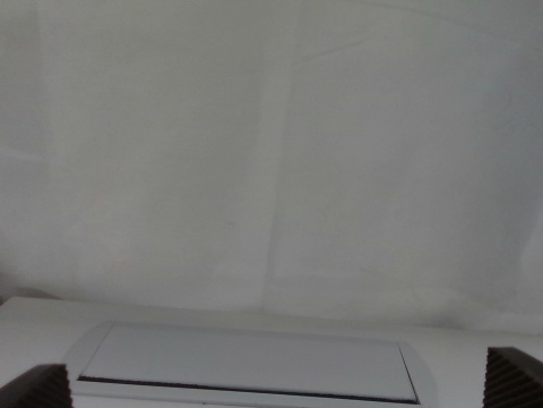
The z-distance from the camera to the spot at [425, 93] is forty-nine centimetres.
Out of the spot at [541, 326] and the spot at [102, 351], closest to the camera is the spot at [102, 351].
Measured from the camera, the spot at [11, 332] is fifty-two centimetres away.
From the lens, the spot at [197, 61] is about forty-nine centimetres away.
The picture puts the spot at [278, 209] at a depth of fifty-four centimetres.
